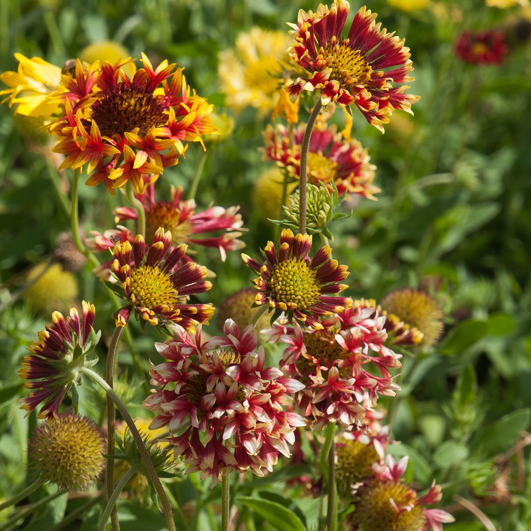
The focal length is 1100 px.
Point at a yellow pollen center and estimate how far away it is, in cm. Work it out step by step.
Pixel: (294, 284)
Edges: (274, 268), (316, 301)
Apparent size = √((316 - 274)² + (301 - 268)²) = 53 px
Physical size ≈ 1.7 cm
Distance from the camera = focal length · physical size / apparent size = 1100 · 1.7 / 53 = 35.3 cm
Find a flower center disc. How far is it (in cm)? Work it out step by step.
Pixel: (128, 111)
Edges: (92, 112), (165, 109)
Apparent size = √((165 - 92)² + (112 - 109)²) = 73 px
Physical size ≈ 2.5 cm
Distance from the camera = focal length · physical size / apparent size = 1100 · 2.5 / 73 = 37.7 cm
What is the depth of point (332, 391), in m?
0.352
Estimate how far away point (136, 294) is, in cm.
34.4
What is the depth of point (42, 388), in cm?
34.0
